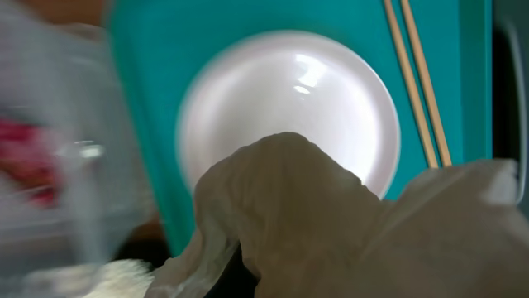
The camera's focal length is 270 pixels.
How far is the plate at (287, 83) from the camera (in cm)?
22.6
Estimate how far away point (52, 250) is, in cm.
28.2
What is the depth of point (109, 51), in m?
0.22
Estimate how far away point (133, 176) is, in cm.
25.0
